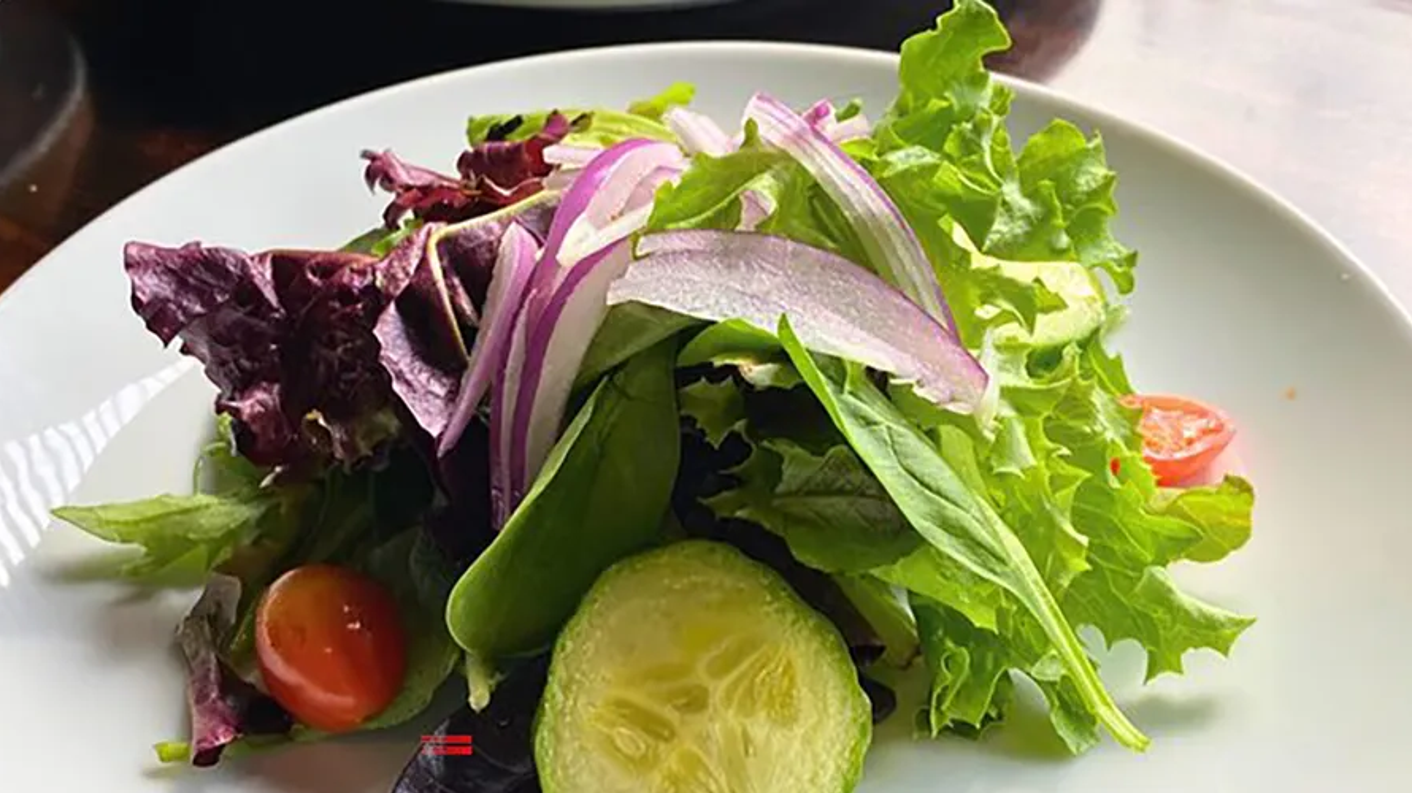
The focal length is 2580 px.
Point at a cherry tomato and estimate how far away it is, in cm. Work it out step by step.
Position in the image: (330, 646)
Endpoints: (302, 566), (357, 725)
Size in the image = sqrt((357 - 302)**2 + (725 - 566)**2) = 168 px
Actual size ~ 2.4 cm
Depth = focal length * actual size / size in the image = 2580 * 2.4 / 168 = 36.9 cm
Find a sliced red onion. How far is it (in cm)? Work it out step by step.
Position in the image: (564, 314)
Endpoints: (497, 517), (630, 140)
Size in the image = sqrt((630 - 497)**2 + (517 - 140)**2) = 400 px
Actual size ~ 5.7 cm
Depth = focal length * actual size / size in the image = 2580 * 5.7 / 400 = 36.8 cm
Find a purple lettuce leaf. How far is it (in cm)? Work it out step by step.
Position in the image: (329, 335)
Endpoints: (164, 341), (475, 319)
Size in the image = sqrt((475 - 164)**2 + (341 - 319)**2) = 312 px
Actual size ~ 4.6 cm
Depth = focal length * actual size / size in the image = 2580 * 4.6 / 312 = 38.0 cm
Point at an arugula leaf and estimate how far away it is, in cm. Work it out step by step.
Position in the image: (954, 519)
Endpoints: (782, 322), (1147, 744)
Size in the image = sqrt((1147 - 782)**2 + (744 - 322)**2) = 558 px
Actual size ~ 7.3 cm
Depth = focal length * actual size / size in the image = 2580 * 7.3 / 558 = 33.8 cm
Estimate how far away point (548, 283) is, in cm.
36.9
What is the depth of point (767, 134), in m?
0.369
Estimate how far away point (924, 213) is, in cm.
36.6
